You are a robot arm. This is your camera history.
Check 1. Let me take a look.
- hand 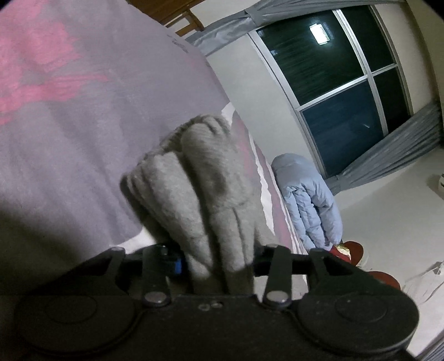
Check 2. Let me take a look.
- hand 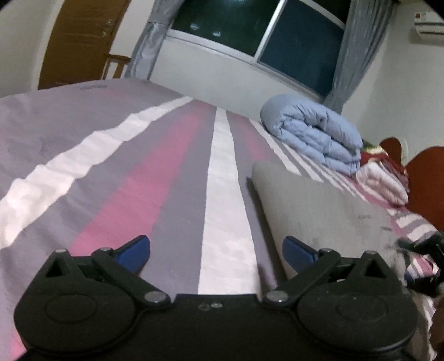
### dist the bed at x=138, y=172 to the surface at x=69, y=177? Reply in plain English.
The straight-line distance between the bed at x=138, y=172 and the surface at x=69, y=177 is 9 cm.

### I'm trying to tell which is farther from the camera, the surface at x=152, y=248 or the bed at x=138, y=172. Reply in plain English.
As for the surface at x=152, y=248 and the bed at x=138, y=172, the farther away is the bed at x=138, y=172.

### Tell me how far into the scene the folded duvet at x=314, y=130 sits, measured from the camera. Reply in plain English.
Seen from the camera, the folded duvet at x=314, y=130 lies at a depth of 87 cm.

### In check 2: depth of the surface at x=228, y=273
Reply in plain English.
The surface at x=228, y=273 sits 16 cm from the camera.

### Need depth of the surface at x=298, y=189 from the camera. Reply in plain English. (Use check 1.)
Relative to the camera, the surface at x=298, y=189 sits at a depth of 92 cm.

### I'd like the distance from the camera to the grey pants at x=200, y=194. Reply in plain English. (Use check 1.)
The grey pants at x=200, y=194 is at a depth of 11 cm.

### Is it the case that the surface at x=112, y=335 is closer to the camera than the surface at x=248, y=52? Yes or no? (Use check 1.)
yes

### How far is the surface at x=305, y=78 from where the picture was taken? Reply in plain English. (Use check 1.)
From the lens, the surface at x=305, y=78 is about 148 cm away.

